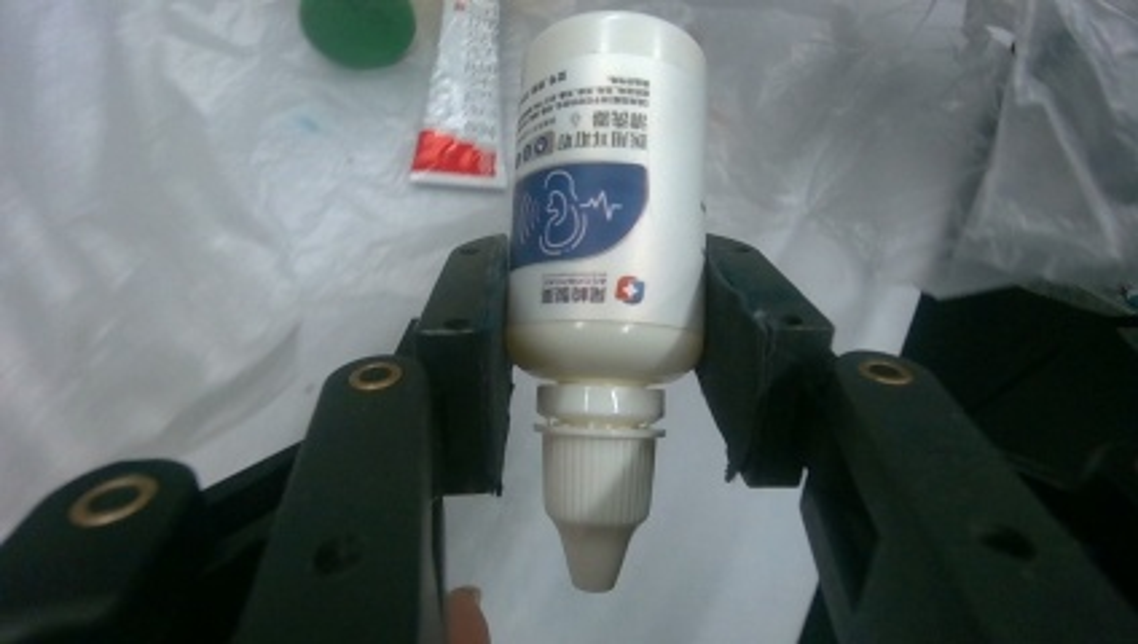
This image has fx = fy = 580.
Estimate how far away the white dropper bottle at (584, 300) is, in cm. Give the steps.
Physical span: about 3.2 cm
Endpoints: (511, 299), (702, 304)
Apparent span = sqrt((702 - 511)^2 + (304 - 299)^2) = 191 px
Depth = focal length * physical span / apparent span = 580 * 3.2 / 191 = 9.7 cm
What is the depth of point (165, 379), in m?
0.169
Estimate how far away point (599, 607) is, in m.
0.164
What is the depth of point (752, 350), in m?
0.079
